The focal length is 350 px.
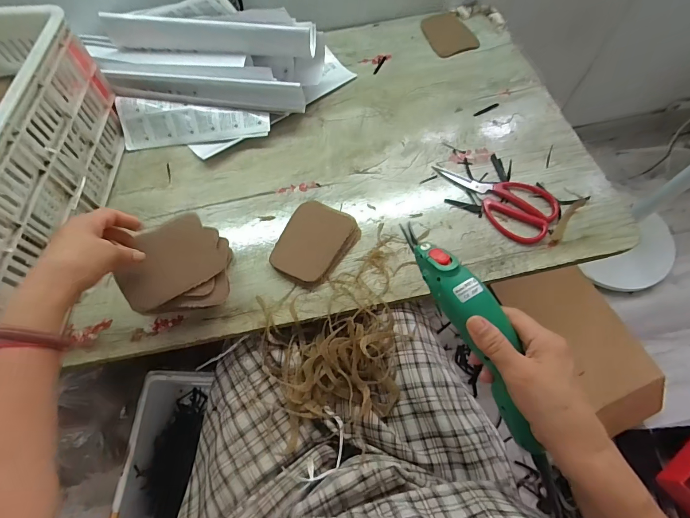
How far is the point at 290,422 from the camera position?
45.1cm

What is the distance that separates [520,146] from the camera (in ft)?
1.972

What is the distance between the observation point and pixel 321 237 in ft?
1.652

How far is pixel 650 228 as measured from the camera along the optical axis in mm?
1032

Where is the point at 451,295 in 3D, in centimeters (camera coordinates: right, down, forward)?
(9.9, 3.4, 33.2)

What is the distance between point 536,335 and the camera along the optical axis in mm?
306

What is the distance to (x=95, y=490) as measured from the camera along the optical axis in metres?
0.878

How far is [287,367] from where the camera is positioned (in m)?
0.469

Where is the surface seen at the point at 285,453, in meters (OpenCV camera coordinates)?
(-0.073, 0.238, 0.432)

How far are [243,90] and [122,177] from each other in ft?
0.831

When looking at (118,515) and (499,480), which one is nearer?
(499,480)

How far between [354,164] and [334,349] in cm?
30.8

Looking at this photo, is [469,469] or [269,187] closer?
[469,469]

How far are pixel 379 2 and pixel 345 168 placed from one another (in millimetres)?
460

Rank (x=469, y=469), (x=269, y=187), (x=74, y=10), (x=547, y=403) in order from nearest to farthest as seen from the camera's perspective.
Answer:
(x=547, y=403) < (x=469, y=469) < (x=269, y=187) < (x=74, y=10)

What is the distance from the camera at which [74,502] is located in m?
0.852

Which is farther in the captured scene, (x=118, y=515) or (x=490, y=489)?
(x=118, y=515)

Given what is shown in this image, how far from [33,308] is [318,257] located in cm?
30.4

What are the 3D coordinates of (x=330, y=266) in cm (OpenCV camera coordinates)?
(-2.1, 1.0, 49.6)

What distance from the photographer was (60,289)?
304 mm

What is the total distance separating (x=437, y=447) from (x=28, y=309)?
0.434 m

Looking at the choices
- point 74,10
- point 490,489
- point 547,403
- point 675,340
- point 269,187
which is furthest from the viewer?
point 675,340

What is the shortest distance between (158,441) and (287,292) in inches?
24.01
